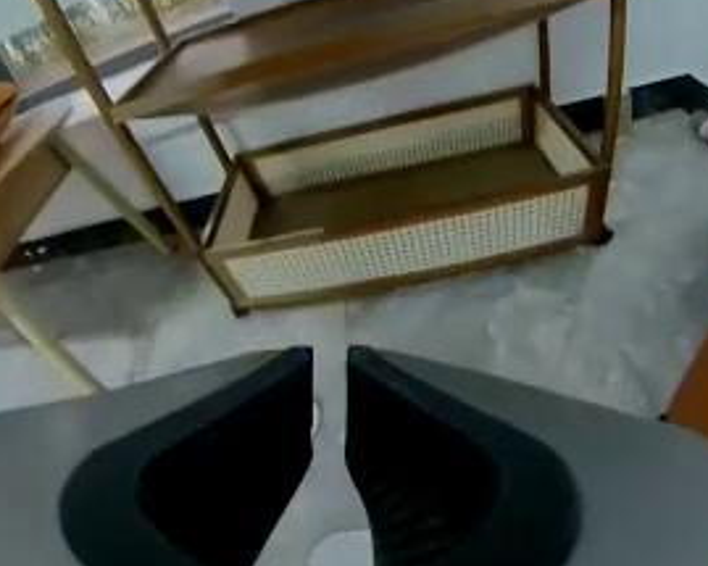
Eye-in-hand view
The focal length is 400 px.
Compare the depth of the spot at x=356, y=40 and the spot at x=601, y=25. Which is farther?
the spot at x=601, y=25
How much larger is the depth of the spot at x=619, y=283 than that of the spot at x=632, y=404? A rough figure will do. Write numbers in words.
ten centimetres
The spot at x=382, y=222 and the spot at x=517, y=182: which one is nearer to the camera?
the spot at x=382, y=222
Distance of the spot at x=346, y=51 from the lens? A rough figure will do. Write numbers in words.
thirty-five centimetres
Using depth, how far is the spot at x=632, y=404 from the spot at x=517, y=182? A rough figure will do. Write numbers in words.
forty-three centimetres
